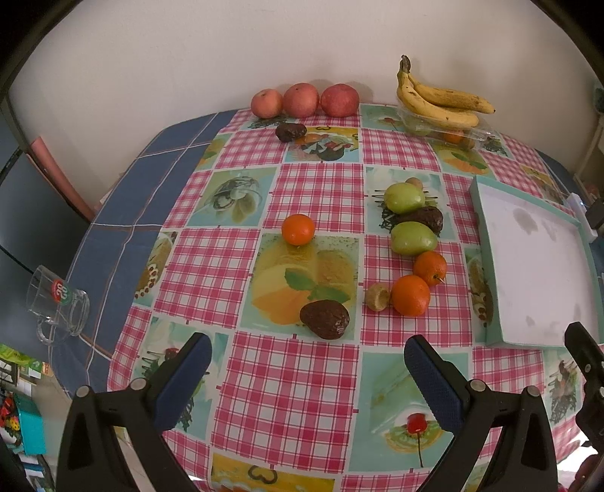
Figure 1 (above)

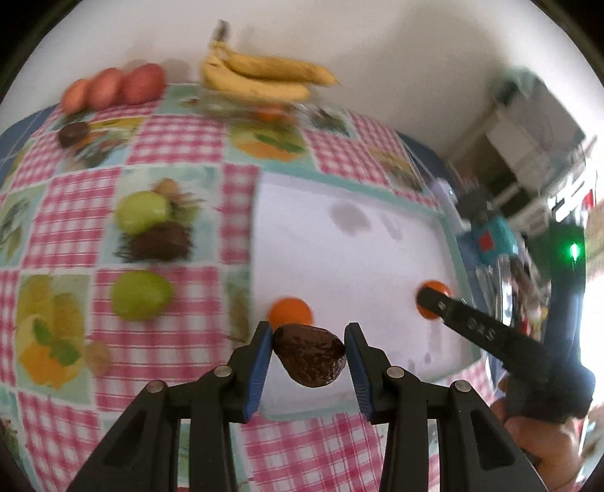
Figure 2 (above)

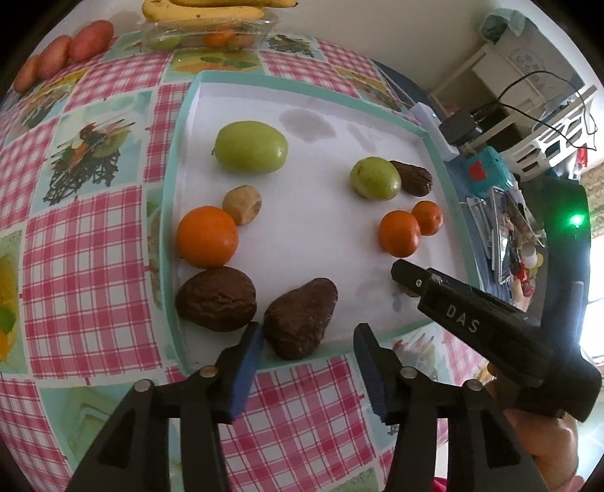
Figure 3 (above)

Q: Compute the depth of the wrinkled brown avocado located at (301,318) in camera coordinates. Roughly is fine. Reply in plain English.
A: Looks like 121 mm.
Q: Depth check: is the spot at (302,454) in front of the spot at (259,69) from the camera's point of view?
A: yes
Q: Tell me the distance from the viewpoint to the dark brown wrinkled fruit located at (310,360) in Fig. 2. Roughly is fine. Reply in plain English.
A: Depth: 105 mm.
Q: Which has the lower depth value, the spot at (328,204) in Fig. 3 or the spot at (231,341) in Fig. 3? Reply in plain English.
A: That would be the spot at (231,341) in Fig. 3.
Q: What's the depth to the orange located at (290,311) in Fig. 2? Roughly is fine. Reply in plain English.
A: 169 mm or so.
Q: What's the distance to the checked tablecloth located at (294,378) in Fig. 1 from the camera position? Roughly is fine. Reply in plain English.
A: Roughly 193 mm.
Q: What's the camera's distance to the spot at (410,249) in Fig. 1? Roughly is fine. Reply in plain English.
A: The depth is 217 mm.
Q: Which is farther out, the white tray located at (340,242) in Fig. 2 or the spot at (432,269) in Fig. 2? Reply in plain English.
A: The spot at (432,269) in Fig. 2, I'd say.
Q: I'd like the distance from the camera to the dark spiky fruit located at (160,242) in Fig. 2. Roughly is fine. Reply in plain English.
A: Maybe 155 mm.
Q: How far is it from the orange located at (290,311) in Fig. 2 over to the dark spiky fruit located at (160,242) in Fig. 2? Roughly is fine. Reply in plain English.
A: That's roughly 114 mm.
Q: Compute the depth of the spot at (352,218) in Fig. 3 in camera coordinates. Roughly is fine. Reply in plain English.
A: Looks like 190 mm.
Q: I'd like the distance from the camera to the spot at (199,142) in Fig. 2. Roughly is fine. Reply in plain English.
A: Estimated at 236 mm.
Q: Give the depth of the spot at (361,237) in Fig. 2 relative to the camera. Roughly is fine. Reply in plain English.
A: 265 mm.
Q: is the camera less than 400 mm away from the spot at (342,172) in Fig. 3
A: yes
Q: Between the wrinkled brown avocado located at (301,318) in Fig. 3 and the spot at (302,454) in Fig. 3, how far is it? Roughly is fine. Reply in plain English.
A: Somewhere around 104 mm.
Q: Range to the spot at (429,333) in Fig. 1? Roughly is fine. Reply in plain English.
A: Looks like 199 mm.
